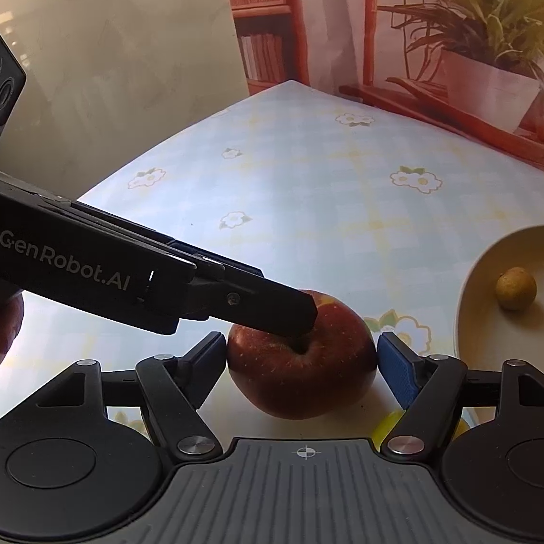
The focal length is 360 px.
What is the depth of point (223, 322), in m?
0.221
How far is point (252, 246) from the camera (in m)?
0.266
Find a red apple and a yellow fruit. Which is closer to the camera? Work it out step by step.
Red apple: pixel (317, 374), depth ~ 11.6 cm
Yellow fruit: pixel (515, 286), depth ~ 18.3 cm
Compare the depths: 11.6 < 18.3
Closer: red apple
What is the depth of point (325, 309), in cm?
12.6
